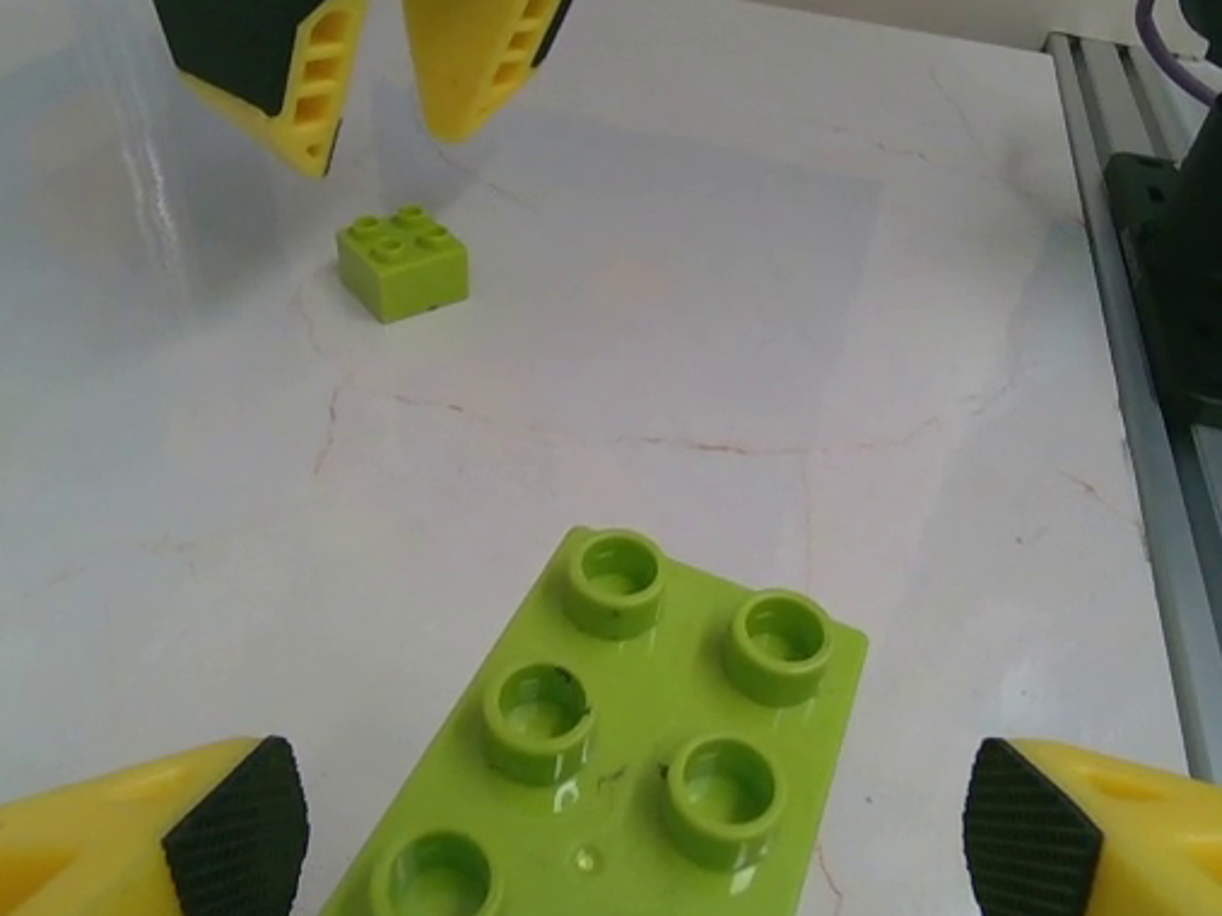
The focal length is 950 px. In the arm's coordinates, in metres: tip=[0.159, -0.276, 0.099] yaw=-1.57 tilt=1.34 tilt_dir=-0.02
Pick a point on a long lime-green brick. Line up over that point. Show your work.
Long lime-green brick: at (680, 705)
Where the gripper would land: (636, 787)
Error right in the image ≈ 0.003 m
Error up in the image ≈ 0.002 m
Image right, in the arm's axes = (cos(yaw), sin(yaw)) = (cos(-1.57), sin(-1.57)) = (0.001, -1.000)
Image up, in the arm's axes = (-sin(yaw), cos(yaw)) = (1.000, 0.001)
Move = error right · image right + error up · image up = 0.003 · (0.001, -1.000) + 0.002 · (1.000, 0.001) = (0.002, -0.003) m
Target = tip + move = (0.159, -0.276) + (0.002, -0.003) = (0.161, -0.279) m
Length of the move = √(0.002² + (-0.003)²) = 0.004 m
Lined up before moving (within 0.02 m)? 0.004 < 0.02, so yes
